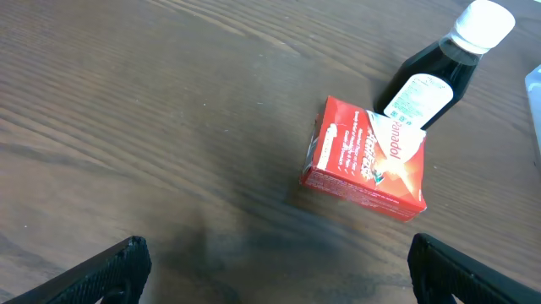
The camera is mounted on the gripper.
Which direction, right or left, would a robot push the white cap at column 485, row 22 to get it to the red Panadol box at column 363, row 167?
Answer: left
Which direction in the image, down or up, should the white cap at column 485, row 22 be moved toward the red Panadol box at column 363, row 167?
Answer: down
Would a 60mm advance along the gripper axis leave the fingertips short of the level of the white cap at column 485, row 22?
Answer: yes
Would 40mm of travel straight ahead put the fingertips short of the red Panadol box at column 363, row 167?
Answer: yes
